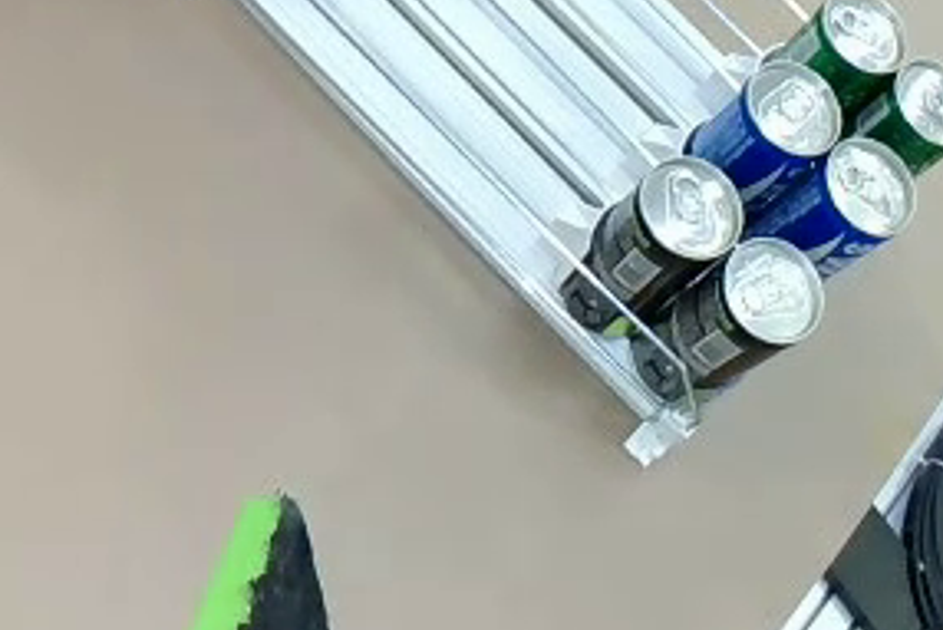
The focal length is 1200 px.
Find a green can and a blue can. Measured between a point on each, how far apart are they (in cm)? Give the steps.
Green can: pixel (921, 117), depth ≈ 59.3 cm
Blue can: pixel (783, 123), depth ≈ 56.0 cm
Offset in the image plane ≈ 8.0 cm
Depth offset = 59.3 - 56.0 = 3.3 cm
Straight-line distance = √(offset in the image plane² + depth offset²) = √(8.0² + 3.3²) = 8.7 cm
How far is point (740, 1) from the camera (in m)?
0.778
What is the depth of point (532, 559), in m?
0.580
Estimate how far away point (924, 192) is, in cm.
76.4
